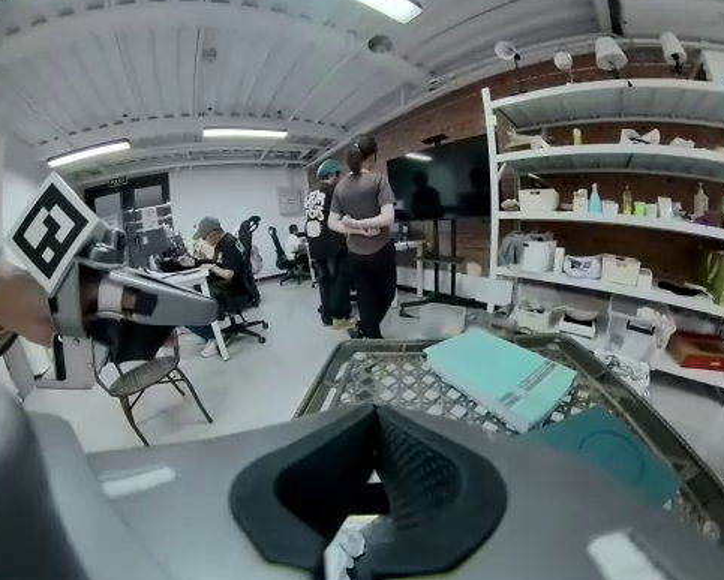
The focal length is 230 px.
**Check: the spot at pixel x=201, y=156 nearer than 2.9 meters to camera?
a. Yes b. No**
b. No

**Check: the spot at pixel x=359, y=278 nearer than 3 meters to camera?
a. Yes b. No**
a. Yes

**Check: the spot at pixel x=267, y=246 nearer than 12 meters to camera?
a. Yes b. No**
a. Yes

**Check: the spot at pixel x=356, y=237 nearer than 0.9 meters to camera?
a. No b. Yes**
a. No

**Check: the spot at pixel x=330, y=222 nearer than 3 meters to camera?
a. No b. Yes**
b. Yes

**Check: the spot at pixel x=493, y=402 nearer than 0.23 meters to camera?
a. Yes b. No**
b. No

